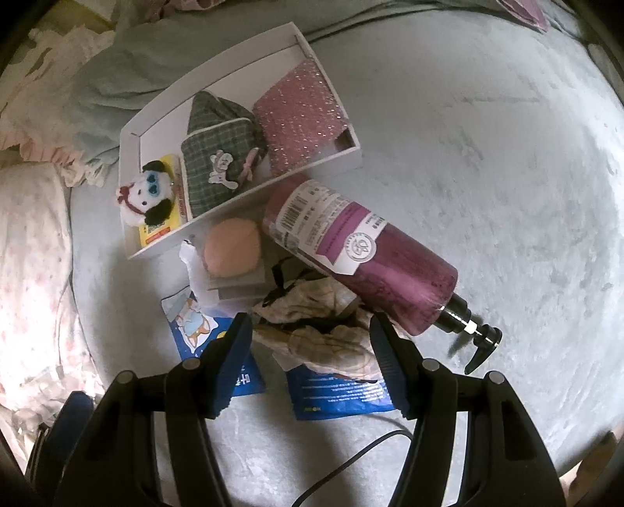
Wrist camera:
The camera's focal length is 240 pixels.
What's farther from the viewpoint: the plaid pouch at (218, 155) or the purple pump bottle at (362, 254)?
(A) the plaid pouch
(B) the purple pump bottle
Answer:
A
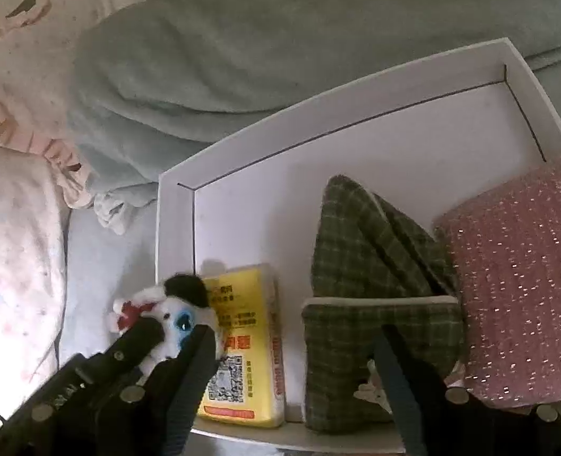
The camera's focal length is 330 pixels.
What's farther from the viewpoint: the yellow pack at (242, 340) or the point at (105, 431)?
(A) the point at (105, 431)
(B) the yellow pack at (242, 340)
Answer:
B
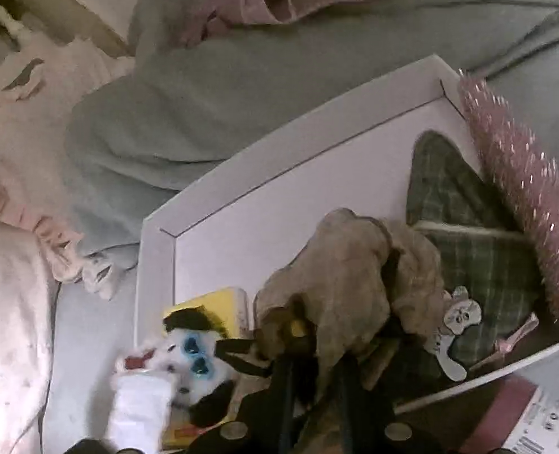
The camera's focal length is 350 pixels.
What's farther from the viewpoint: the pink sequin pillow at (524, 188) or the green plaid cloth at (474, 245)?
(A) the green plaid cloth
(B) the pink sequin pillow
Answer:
A
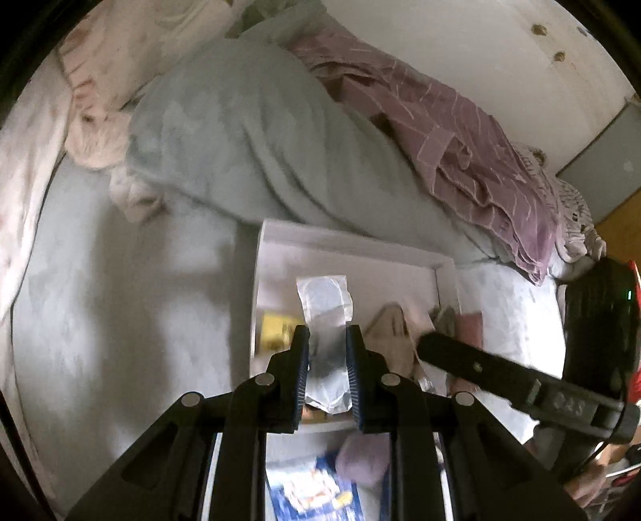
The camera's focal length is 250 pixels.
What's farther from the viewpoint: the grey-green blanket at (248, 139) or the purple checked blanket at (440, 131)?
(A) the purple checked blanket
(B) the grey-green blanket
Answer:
A
